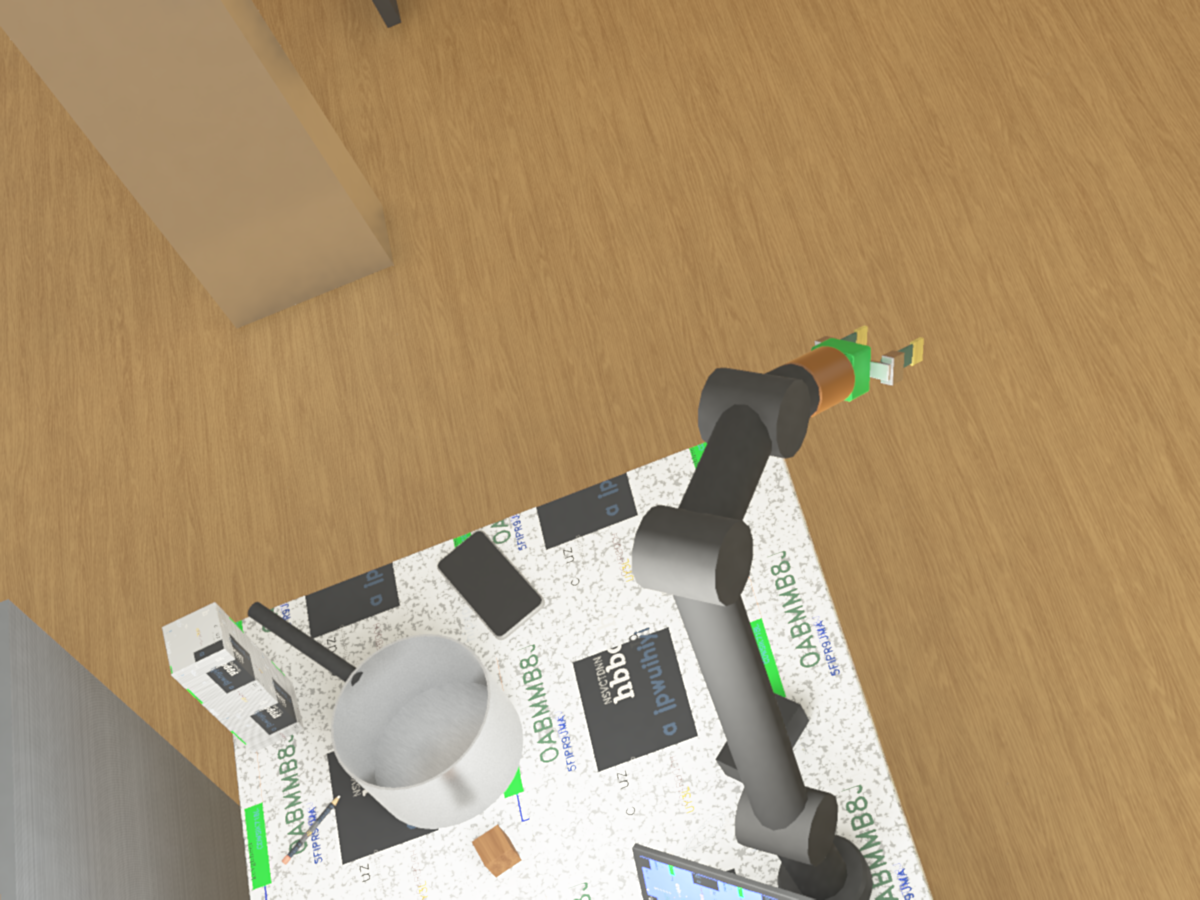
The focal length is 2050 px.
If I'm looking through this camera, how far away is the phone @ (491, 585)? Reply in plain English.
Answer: The depth of the phone @ (491, 585) is 256cm.
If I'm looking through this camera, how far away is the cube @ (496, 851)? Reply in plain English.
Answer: The depth of the cube @ (496, 851) is 231cm.
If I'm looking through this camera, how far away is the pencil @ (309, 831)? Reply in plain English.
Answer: The depth of the pencil @ (309, 831) is 245cm.
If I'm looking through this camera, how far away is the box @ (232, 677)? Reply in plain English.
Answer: The depth of the box @ (232, 677) is 242cm.
